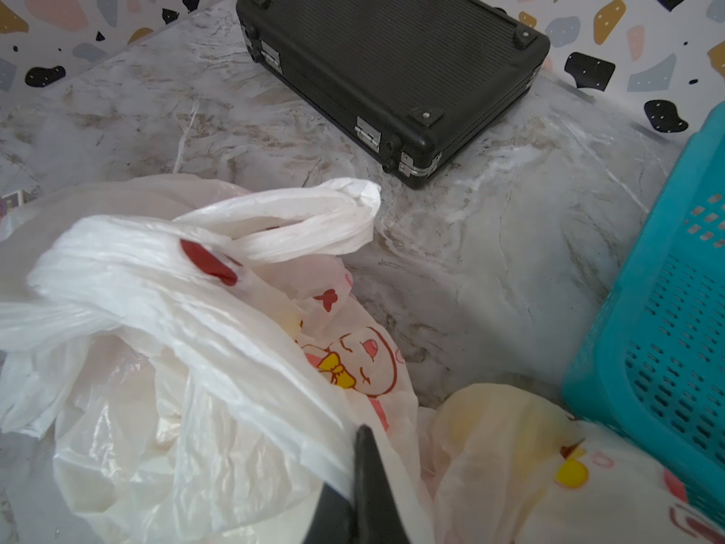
Prompt: Quick one: depth of point column 272, row 92?
a. 8.6 cm
b. 37.5 cm
c. 18.0 cm
Response: b. 37.5 cm

Prompt: Say the depth of point column 616, row 46.
a. 57.1 cm
b. 35.7 cm
Response: b. 35.7 cm

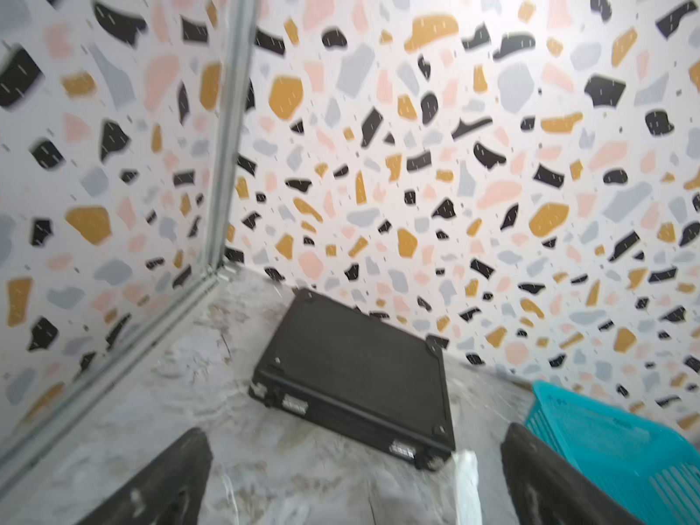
Prompt: Quick one: depth of point column 579, row 222?
a. 50.1 cm
b. 24.0 cm
c. 218.6 cm
d. 104.6 cm
Response: a. 50.1 cm

Prompt: Say the depth of point column 220, row 82.
a. 178.5 cm
b. 91.8 cm
c. 47.2 cm
Response: c. 47.2 cm

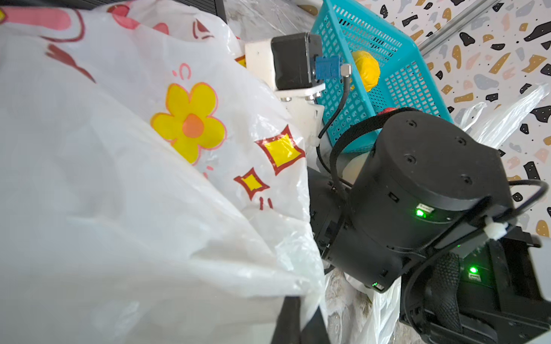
Prompt: Quick one: depth of point column 465, row 28?
a. 138.7 cm
b. 95.0 cm
c. 65.0 cm
Response: c. 65.0 cm

Prompt: Say the depth of point column 401, row 59.
a. 30.4 cm
b. 16.6 cm
c. 56.0 cm
d. 9.0 cm
Response: c. 56.0 cm

